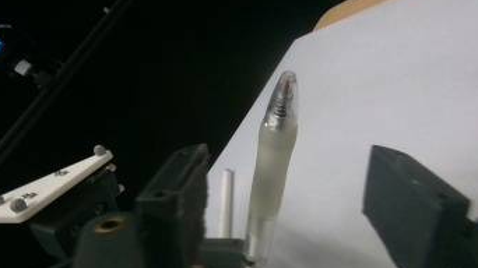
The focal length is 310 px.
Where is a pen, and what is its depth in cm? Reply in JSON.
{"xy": [278, 127], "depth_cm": 9.0}
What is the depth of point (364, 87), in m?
0.328
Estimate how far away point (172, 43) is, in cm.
102.5
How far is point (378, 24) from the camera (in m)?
0.385
